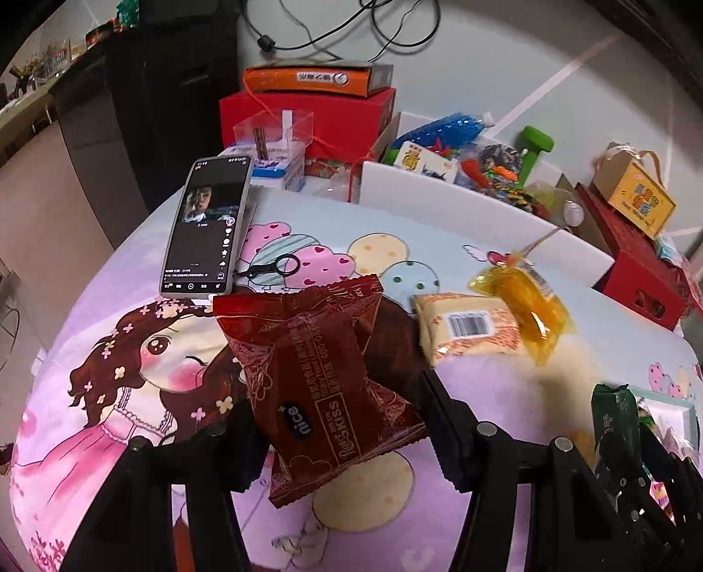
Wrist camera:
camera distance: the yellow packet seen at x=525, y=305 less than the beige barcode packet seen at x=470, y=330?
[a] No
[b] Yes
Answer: a
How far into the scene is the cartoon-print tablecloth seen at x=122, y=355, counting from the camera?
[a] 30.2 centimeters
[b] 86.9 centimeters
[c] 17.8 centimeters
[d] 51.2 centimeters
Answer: c
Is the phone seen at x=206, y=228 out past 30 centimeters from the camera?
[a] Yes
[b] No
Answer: b
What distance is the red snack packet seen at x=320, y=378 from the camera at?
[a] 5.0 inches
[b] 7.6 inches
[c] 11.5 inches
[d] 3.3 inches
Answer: d
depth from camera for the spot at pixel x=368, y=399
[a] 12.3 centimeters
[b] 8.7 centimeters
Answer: b
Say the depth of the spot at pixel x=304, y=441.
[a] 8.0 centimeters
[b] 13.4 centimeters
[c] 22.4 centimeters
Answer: a
